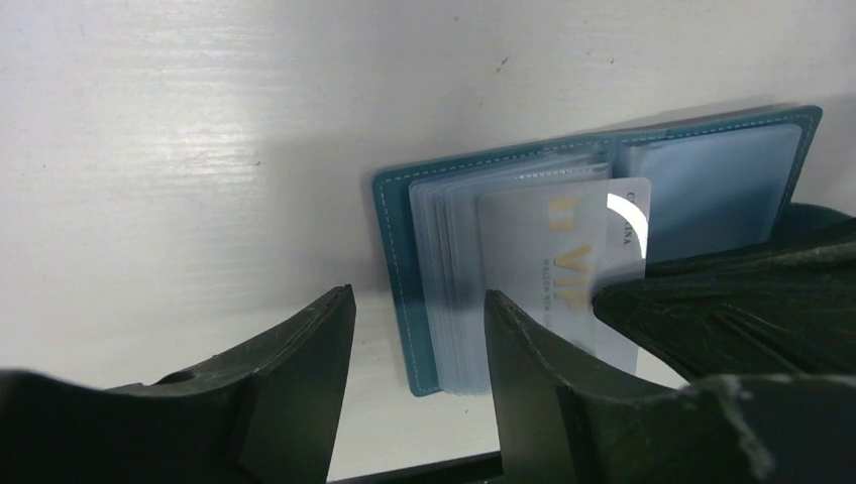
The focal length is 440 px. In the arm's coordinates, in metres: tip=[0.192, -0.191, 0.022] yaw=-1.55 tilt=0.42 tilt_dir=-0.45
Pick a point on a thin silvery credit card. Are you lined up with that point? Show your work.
Thin silvery credit card: pixel (562, 232)
Where the gripper would land: (415, 277)
Offset right in the picture ≈ 0.048 m
Offset up in the picture ≈ 0.020 m
Picture right, in the arm's axes = (cos(yaw), sin(yaw)) = (cos(-1.55), sin(-1.55)) = (0.021, -1.000)
Picture up, in the arm's axes = (-sin(yaw), cos(yaw)) = (1.000, 0.021)
Move = offset right * picture right + offset up * picture up = 0.048 * (0.021, -1.000) + 0.020 * (1.000, 0.021) = (0.021, -0.048) m
Target = tip + move = (0.192, -0.191) + (0.021, -0.048) = (0.213, -0.239) m
Distance to move = sqrt(0.021^2 + (-0.048)^2) = 0.052 m
Lined up (within 0.02 m)? 0.052 >= 0.02, so no
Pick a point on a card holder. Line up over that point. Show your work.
Card holder: pixel (721, 161)
Where the gripper would land: (415, 277)
Offset right in the picture ≈ 0.107 m
Offset up in the picture ≈ 0.040 m
Picture right, in the arm's axes = (cos(yaw), sin(yaw)) = (cos(-1.55), sin(-1.55)) = (0.021, -1.000)
Picture up, in the arm's axes = (-sin(yaw), cos(yaw)) = (1.000, 0.021)
Move = offset right * picture right + offset up * picture up = 0.107 * (0.021, -1.000) + 0.040 * (1.000, 0.021) = (0.042, -0.106) m
Target = tip + move = (0.192, -0.191) + (0.042, -0.106) = (0.234, -0.297) m
Distance to move = sqrt(0.042^2 + (-0.106)^2) = 0.114 m
Lined up already (within 0.02 m)? 0.114 >= 0.02, so no
